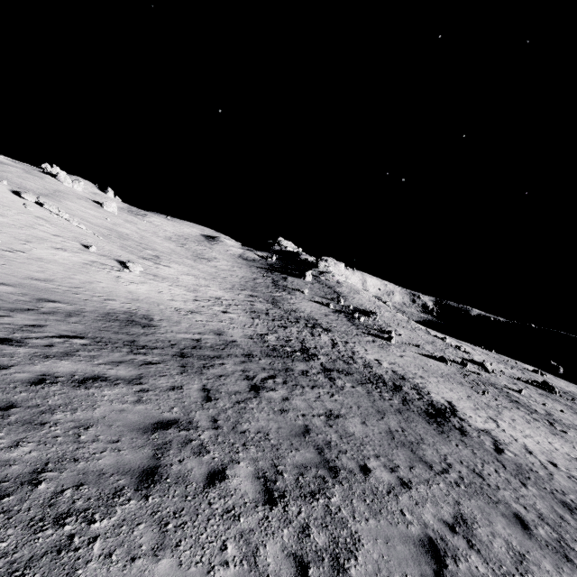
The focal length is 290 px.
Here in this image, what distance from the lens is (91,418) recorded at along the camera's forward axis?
5.86 metres

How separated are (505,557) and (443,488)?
208 cm

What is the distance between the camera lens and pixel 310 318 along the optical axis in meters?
40.8

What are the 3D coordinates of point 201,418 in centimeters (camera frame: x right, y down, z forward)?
(-223, 334, 740)

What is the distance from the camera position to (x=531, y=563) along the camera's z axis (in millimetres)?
5828

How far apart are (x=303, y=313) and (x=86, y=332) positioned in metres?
34.2

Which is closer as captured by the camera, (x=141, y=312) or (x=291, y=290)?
(x=141, y=312)

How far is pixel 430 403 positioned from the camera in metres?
18.3

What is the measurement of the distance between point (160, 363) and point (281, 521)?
7.45 meters

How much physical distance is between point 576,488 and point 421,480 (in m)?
9.50

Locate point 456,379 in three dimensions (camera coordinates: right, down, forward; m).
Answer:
(18.16, 9.79, 31.16)

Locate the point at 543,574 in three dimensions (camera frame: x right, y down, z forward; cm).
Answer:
(496, 557, 561)

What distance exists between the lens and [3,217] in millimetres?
21281

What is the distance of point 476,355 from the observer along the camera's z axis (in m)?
61.8

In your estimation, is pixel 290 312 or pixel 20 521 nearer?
pixel 20 521

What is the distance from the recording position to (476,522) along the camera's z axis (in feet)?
21.9

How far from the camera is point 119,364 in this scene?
9.20 meters

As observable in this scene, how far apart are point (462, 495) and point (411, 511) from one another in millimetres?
2663

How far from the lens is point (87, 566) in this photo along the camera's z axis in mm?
3092

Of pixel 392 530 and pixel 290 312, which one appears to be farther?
pixel 290 312

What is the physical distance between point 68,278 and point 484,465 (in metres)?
23.3

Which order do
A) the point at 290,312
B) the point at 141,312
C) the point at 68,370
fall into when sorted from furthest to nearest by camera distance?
the point at 290,312 > the point at 141,312 > the point at 68,370

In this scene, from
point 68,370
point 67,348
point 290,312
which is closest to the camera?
point 68,370
